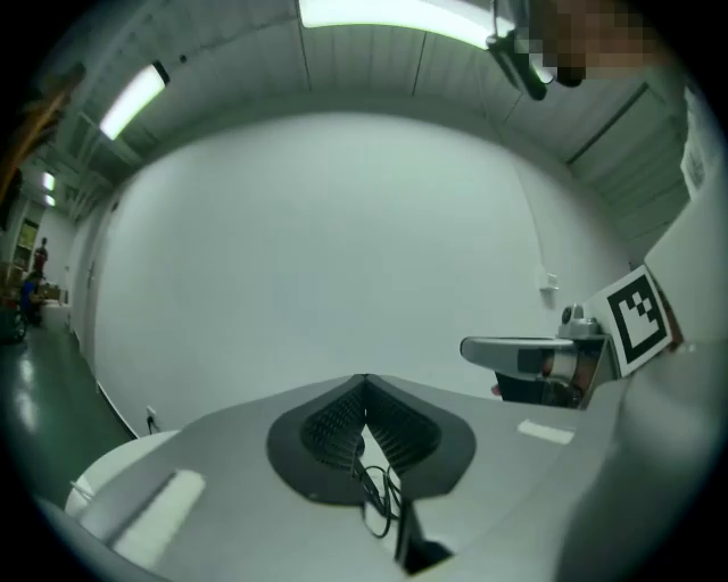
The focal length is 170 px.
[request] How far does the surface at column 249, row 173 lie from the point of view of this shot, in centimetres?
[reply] about 62.5 cm
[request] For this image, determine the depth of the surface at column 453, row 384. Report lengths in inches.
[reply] about 17.8 in
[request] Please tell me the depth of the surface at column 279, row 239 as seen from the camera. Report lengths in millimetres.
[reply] about 558 mm
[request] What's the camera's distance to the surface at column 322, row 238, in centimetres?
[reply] about 55.6 cm
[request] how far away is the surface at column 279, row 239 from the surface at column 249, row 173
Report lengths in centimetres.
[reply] about 44.5 cm
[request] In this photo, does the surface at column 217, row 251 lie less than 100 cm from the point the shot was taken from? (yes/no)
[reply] yes
